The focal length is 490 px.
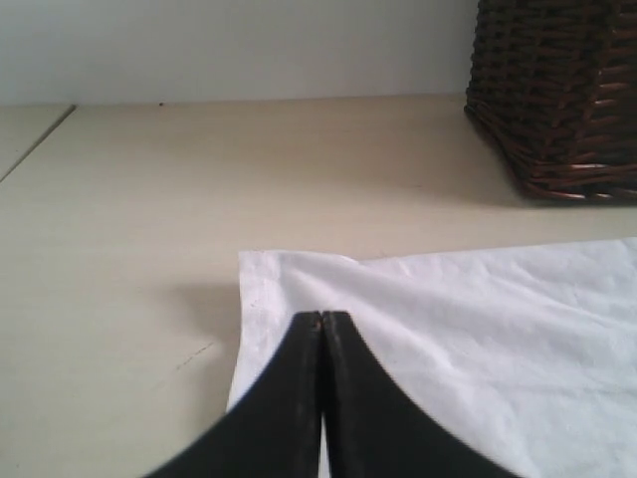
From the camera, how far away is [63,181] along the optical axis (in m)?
0.510

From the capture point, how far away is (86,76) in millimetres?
647

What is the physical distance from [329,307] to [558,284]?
0.161 meters

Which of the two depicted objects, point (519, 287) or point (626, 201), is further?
point (626, 201)

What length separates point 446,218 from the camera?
430mm

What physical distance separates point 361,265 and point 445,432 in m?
0.303

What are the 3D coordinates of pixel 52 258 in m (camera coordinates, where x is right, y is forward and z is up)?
(-0.218, 0.407, -0.034)

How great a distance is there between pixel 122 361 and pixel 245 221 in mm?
164

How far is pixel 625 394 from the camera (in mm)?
272

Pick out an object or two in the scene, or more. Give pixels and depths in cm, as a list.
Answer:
- bench (129, 220): 44.8 cm
- white T-shirt (478, 329): 31.4 cm

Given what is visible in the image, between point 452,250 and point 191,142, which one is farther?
point 191,142

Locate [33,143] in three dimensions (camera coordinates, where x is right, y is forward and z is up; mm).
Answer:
(-336, 587, 87)

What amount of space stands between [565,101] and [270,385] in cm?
38.4

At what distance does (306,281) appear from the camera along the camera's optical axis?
0.357 meters

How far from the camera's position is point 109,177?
0.514 meters

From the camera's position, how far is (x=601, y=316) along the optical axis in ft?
1.056

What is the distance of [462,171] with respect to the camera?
493 mm

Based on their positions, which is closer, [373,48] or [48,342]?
[48,342]
